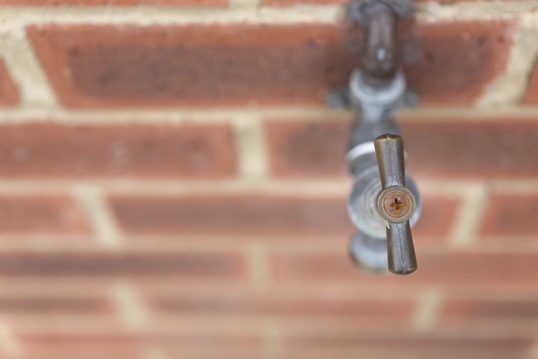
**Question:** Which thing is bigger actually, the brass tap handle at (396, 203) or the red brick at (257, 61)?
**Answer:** red brick

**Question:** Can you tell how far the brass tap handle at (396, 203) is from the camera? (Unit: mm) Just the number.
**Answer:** 268

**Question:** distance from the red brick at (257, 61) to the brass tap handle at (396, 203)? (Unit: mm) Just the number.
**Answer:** 109

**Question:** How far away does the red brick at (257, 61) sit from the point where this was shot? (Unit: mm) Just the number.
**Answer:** 340

